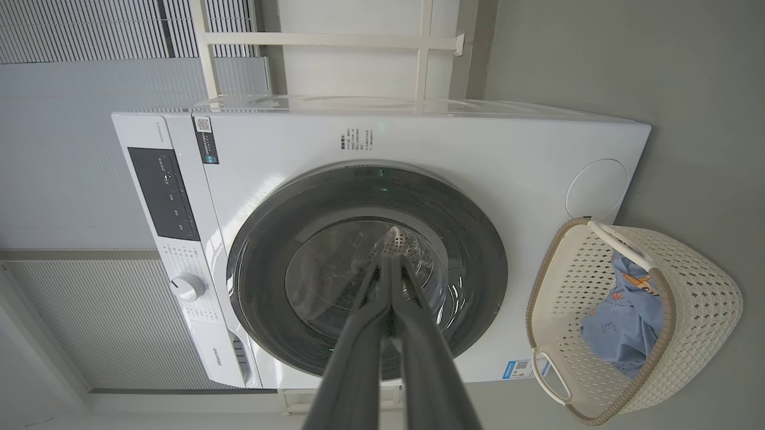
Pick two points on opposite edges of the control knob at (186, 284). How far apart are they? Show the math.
True size ≈ 5.4 cm
Edge pixels: (178, 274), (197, 298)
Apparent size = √((197 − 178)² + (298 − 274)²) = 31 px
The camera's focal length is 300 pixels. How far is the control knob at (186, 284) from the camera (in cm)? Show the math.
Depth = focal length × true size / apparent size = 300 × 5.4 / 31 = 52.3 cm
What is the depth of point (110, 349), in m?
1.730
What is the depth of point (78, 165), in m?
1.229
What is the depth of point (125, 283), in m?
1.513
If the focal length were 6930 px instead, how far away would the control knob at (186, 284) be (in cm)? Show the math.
Depth = focal length × true size / apparent size = 6930 × 5.4 / 31 = 1207.2 cm
